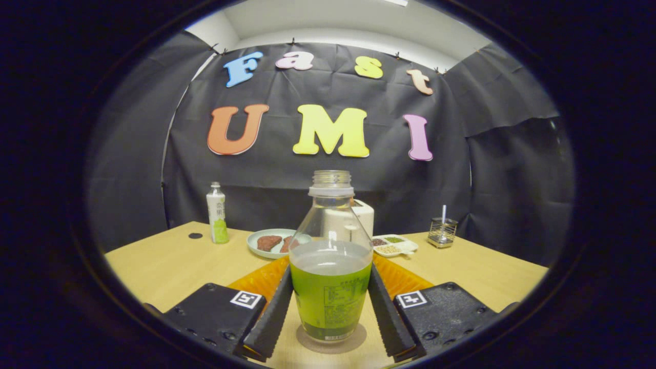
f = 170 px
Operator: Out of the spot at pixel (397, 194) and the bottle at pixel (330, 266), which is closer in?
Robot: bottle at pixel (330, 266)
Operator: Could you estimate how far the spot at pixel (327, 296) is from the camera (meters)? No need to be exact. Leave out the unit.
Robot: 0.09
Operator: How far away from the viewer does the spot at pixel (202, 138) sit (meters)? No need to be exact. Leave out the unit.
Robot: 0.59
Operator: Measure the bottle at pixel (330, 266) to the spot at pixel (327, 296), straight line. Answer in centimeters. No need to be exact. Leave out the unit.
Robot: 3
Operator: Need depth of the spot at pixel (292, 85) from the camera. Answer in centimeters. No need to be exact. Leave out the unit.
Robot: 69
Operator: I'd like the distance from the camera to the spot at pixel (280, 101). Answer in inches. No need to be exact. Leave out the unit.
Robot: 27
